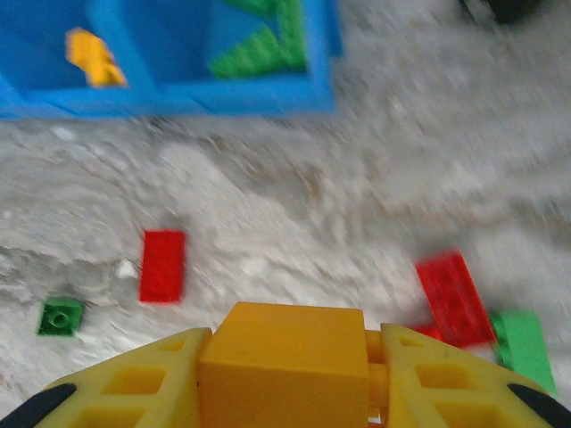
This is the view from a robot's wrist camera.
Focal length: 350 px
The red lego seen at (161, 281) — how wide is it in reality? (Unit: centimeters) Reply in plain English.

Somewhere near 4 centimeters.

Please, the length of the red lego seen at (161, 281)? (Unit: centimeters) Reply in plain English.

6 centimeters end to end.

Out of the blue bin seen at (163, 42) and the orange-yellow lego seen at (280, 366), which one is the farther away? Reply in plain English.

That's the blue bin.

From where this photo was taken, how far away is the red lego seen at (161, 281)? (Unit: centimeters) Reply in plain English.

Around 30 centimeters.

